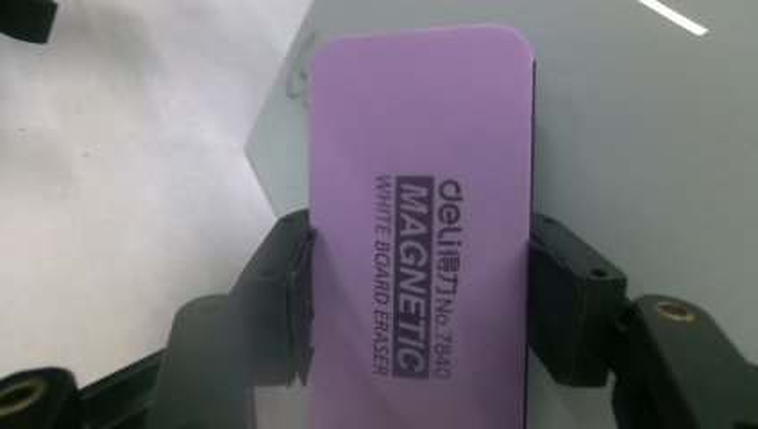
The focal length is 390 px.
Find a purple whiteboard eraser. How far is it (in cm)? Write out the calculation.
Position in the image: (422, 93)
Edge pixels: (313, 227), (528, 227)
Size in pixels = 528 - 313 = 215 px
True size ≈ 4.3 cm
Distance from the camera = focal length · true size / size in pixels = 390 · 4.3 / 215 = 7.8 cm
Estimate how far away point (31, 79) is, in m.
0.206
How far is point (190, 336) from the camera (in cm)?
5.8
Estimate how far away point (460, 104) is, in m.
0.077
